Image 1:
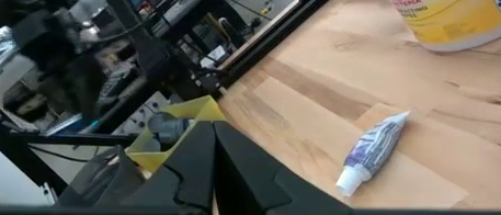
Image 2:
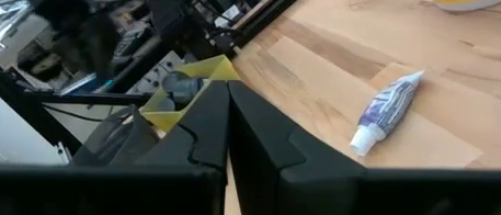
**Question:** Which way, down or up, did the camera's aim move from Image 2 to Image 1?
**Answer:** up

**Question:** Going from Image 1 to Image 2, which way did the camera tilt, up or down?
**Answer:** down

